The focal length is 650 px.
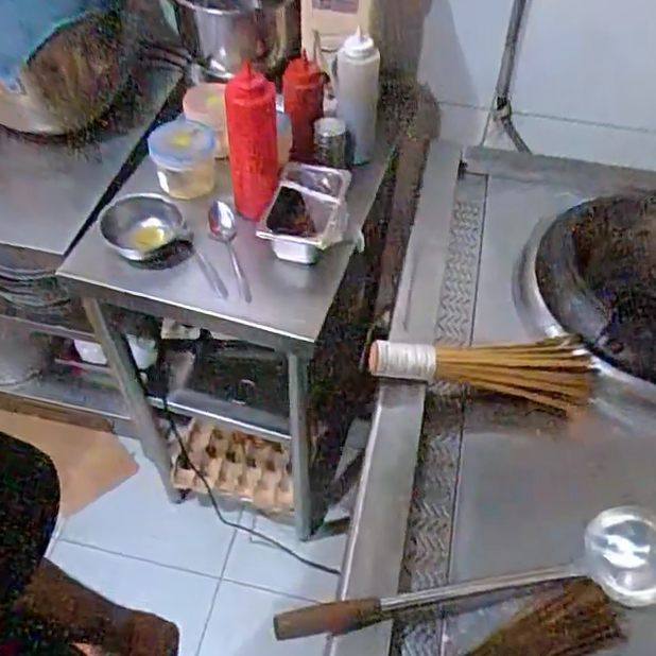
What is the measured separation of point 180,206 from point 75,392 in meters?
0.80

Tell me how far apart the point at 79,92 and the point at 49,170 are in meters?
0.15

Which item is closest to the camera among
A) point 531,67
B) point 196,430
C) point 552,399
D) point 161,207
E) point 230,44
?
point 552,399

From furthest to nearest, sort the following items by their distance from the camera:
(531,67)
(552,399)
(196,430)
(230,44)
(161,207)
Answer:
(196,430) → (531,67) → (230,44) → (161,207) → (552,399)

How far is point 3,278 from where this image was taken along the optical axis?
123.6 cm

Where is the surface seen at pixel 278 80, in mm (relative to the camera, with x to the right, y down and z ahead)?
(-89, -448, 1176)

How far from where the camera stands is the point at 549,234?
1123 mm

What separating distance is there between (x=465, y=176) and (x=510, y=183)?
87mm

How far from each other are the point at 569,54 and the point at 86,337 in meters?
1.14

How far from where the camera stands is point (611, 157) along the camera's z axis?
1437 mm

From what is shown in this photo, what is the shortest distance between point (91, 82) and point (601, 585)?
115.5cm

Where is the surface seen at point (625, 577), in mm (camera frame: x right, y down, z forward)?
(349, 293, 764)

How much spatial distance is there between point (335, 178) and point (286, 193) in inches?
3.32

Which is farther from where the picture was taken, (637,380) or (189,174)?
(189,174)

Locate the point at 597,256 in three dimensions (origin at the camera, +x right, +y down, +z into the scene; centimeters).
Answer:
(43.9, -11.7, 106.1)

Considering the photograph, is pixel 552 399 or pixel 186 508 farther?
pixel 186 508

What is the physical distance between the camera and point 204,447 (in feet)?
5.20

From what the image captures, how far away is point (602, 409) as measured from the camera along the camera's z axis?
3.082ft

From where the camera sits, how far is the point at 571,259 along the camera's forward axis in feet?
3.55

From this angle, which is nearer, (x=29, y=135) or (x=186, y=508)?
(x=29, y=135)

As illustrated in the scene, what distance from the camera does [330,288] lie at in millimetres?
1017

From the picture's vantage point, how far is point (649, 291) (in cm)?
101.7

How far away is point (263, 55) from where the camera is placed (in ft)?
3.73
